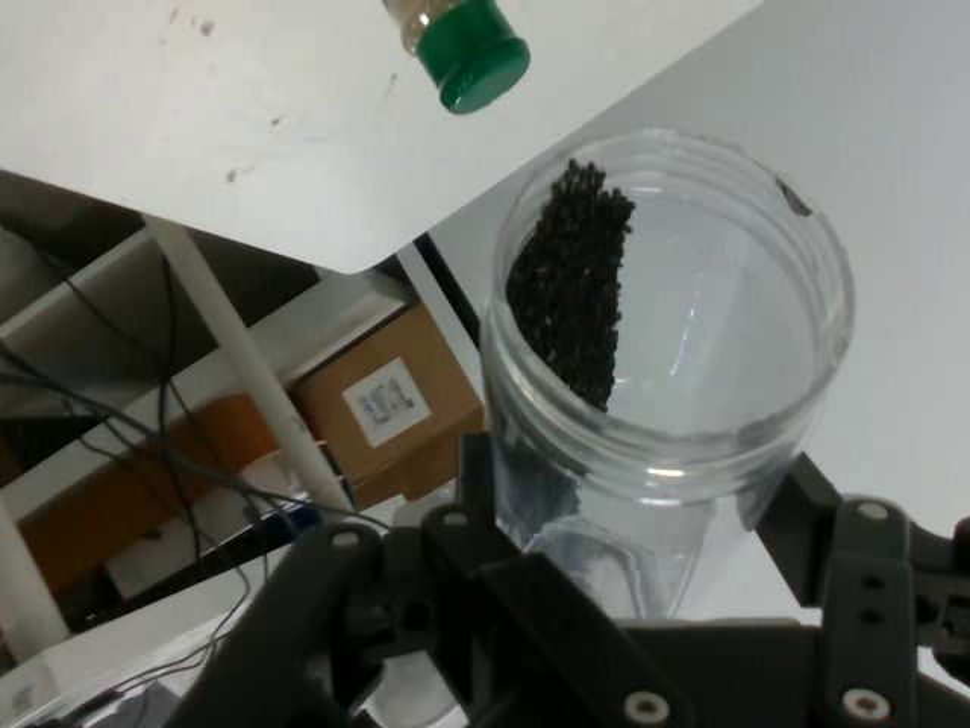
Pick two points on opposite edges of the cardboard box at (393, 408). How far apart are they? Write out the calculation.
Actual size ≈ 23.5 cm
Edges: (354, 345), (440, 483)
Size in the image = √((440 - 354)² + (483 - 345)²) = 163 px
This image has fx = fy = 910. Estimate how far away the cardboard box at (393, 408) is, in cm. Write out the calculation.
Distance from the camera = focal length × actual size / size in the image = 910 × 23.5 / 163 = 131.2 cm
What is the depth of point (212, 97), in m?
0.431
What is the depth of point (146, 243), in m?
1.232
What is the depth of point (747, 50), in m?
0.940
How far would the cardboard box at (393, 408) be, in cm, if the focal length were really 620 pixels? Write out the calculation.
Distance from the camera = focal length × actual size / size in the image = 620 × 23.5 / 163 = 89.4 cm
